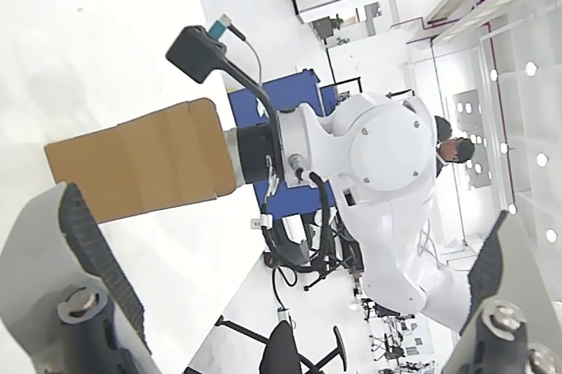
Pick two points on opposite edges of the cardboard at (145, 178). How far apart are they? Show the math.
True size ≈ 7.5 cm
Edge pixels: (128, 122), (155, 210)
Size in pixels = √((155 − 128)² + (210 − 122)²) = 92 px
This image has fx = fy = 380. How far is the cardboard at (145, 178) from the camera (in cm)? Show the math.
Depth = focal length × true size ÷ size in pixels = 380 × 7.5 ÷ 92 = 31.0 cm
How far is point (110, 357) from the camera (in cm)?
6.9
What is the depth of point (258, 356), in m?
2.43
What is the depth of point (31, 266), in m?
0.08
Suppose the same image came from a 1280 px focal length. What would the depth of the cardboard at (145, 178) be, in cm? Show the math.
Depth = focal length × true size ÷ size in pixels = 1280 × 7.5 ÷ 92 = 104.3 cm
